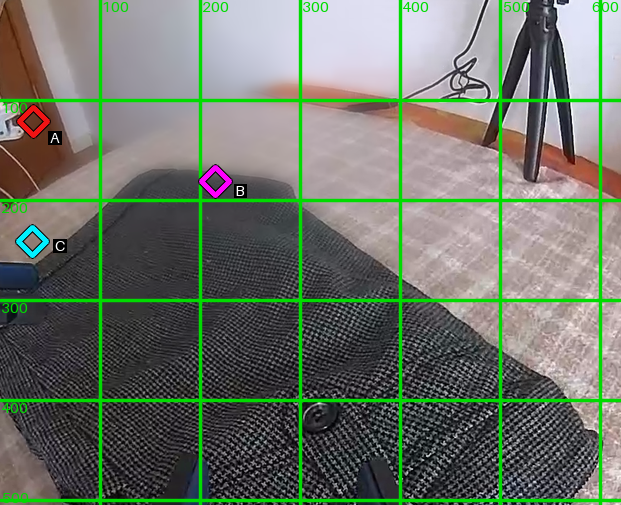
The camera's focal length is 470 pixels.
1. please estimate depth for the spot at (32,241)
Its depth is about 44.7 centimetres.
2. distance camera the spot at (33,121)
About 152.3 centimetres.
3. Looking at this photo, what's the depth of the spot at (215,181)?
Depth: 41.2 centimetres.
